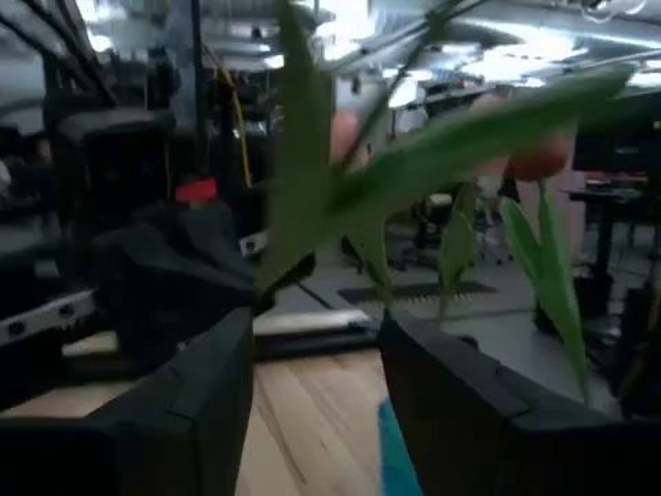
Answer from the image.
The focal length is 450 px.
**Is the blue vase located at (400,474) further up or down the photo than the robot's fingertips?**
down

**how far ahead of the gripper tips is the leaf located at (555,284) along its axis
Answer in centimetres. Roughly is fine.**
13 cm

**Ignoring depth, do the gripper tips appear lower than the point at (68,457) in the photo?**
no

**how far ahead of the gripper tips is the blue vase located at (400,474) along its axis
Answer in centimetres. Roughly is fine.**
20 cm

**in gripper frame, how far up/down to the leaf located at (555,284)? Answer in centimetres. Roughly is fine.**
5 cm down

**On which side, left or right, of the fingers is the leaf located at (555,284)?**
right

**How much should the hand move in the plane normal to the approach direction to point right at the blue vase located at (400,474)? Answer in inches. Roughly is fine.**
4 in to the right, 10 in down

